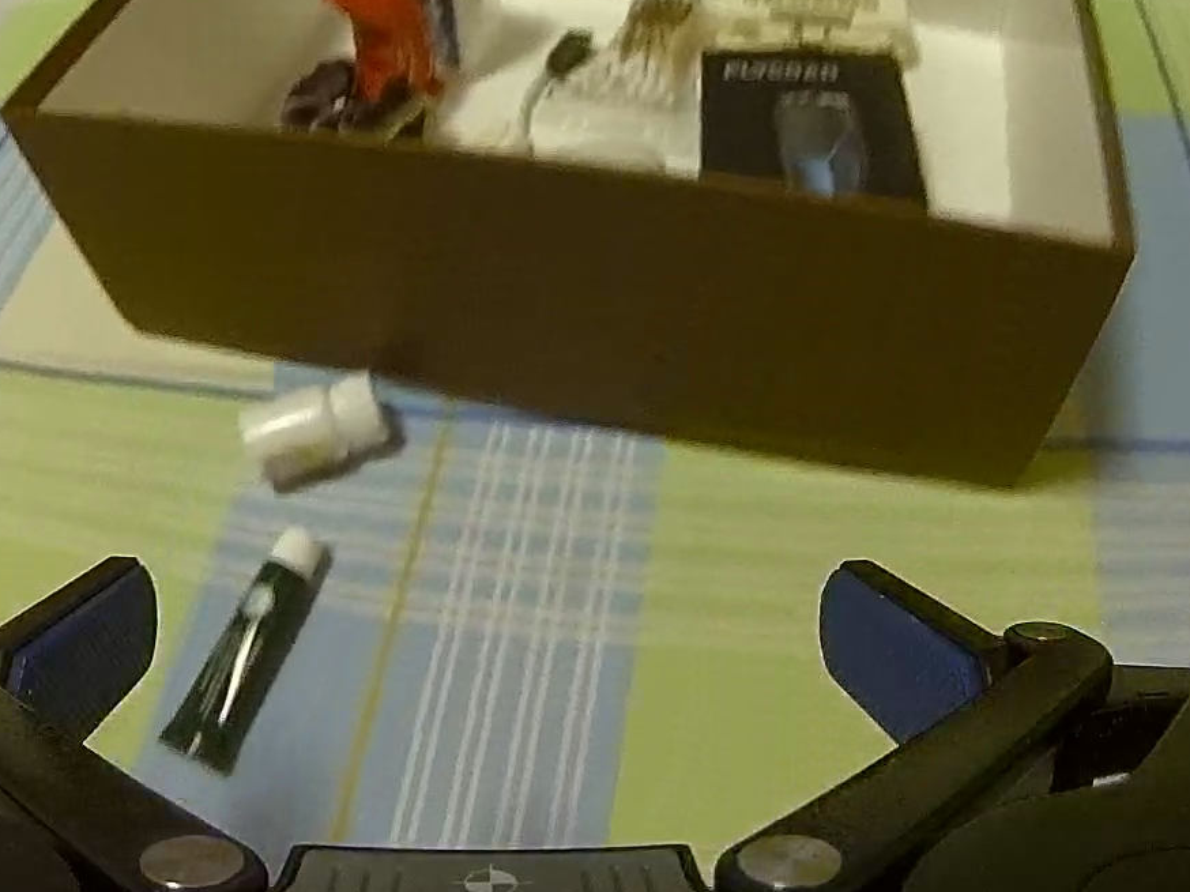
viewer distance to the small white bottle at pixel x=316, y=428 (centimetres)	33.7
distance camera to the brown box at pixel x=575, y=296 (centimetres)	28.9
